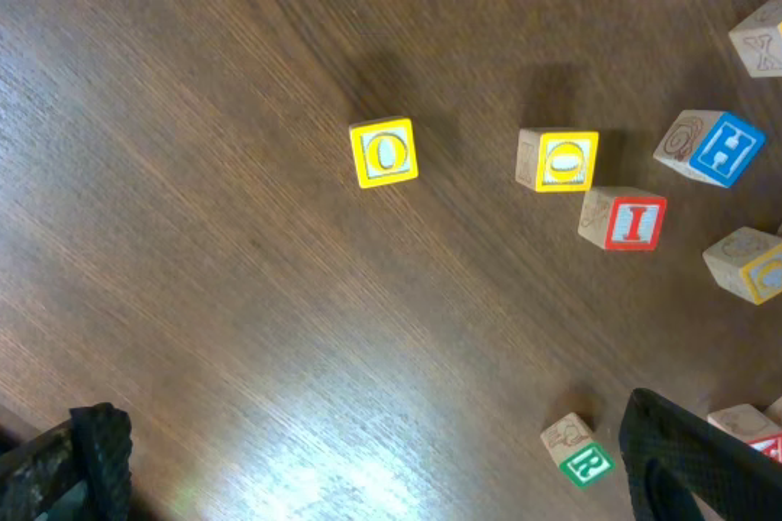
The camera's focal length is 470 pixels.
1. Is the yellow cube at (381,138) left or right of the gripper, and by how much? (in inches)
0.4 inches right
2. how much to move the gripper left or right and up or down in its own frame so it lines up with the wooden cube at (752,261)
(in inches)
8.8 inches right, 1.7 inches down
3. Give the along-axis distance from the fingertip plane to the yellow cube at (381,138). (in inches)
6.5 inches
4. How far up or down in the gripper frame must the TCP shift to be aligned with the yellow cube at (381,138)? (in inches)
1.0 inches up
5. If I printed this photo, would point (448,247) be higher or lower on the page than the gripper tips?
higher
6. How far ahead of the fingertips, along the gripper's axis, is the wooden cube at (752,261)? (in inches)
6.6 inches
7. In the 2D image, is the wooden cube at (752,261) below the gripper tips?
no
